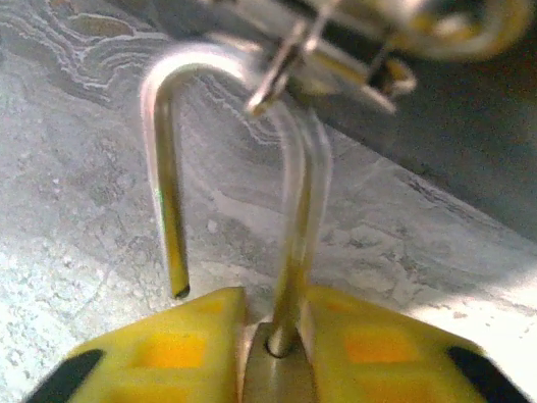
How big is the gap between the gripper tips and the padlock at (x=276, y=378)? 1.5 centimeters.
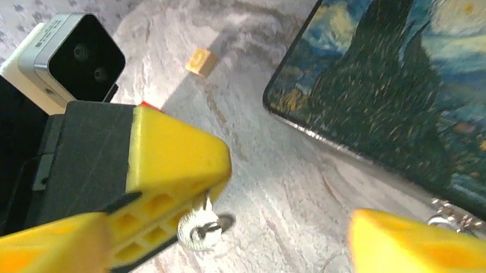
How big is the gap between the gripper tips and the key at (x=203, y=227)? 2.7 centimeters.
